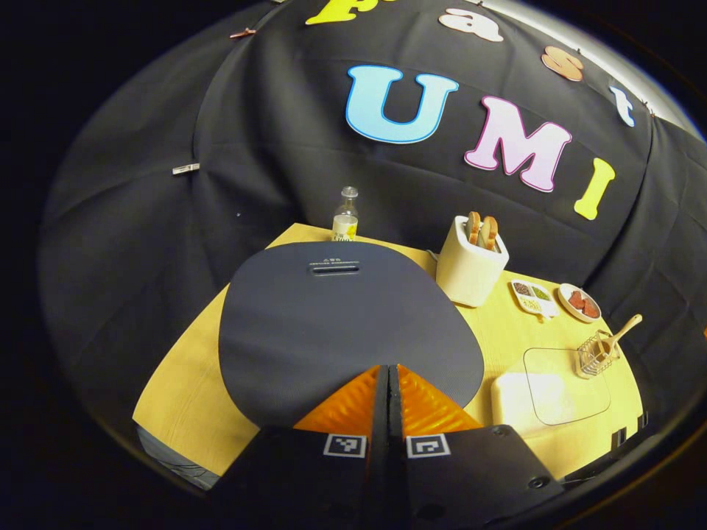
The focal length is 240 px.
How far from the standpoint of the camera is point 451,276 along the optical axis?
0.470m

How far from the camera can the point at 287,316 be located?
17.8cm

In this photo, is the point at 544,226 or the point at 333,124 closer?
the point at 333,124

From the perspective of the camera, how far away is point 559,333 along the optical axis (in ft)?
1.379

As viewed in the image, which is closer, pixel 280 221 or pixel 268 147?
pixel 268 147

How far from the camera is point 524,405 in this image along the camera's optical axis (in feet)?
0.793

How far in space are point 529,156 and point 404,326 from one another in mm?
743

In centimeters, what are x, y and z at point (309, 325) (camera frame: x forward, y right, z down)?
(17.3, -3.5, 5.2)

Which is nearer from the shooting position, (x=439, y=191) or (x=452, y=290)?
(x=452, y=290)

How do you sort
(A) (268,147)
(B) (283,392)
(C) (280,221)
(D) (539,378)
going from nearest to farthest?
(B) (283,392) → (D) (539,378) → (A) (268,147) → (C) (280,221)

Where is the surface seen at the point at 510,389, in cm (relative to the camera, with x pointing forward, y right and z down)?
(27.0, 24.9, 23.7)

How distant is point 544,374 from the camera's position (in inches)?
11.82

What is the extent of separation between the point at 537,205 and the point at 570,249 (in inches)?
11.30

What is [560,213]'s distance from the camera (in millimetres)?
574

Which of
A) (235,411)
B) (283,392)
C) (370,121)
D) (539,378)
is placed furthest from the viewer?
(370,121)

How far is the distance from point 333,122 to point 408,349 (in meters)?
0.675

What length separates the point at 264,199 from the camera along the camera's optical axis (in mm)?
704

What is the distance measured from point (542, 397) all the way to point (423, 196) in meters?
0.660

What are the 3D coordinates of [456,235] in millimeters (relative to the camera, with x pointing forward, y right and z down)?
(463, 217, -72)

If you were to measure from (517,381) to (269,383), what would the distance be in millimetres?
394

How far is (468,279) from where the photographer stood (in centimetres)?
45.1

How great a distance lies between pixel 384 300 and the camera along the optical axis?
0.654 ft

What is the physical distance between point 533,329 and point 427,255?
39.2cm
